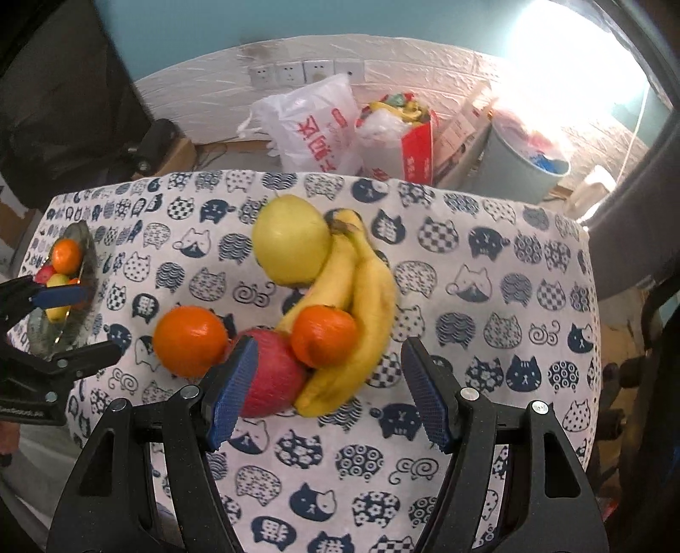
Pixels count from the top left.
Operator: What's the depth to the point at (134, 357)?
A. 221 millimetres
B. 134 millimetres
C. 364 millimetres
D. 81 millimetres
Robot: A
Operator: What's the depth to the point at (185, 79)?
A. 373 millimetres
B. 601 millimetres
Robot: B
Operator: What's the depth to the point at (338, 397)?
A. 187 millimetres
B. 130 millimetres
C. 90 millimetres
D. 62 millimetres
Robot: A
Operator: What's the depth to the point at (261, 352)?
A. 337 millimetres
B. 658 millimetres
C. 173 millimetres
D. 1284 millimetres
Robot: C
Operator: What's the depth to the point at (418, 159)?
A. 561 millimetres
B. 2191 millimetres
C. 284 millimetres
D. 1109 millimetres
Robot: A
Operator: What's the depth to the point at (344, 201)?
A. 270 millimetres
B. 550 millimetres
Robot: A
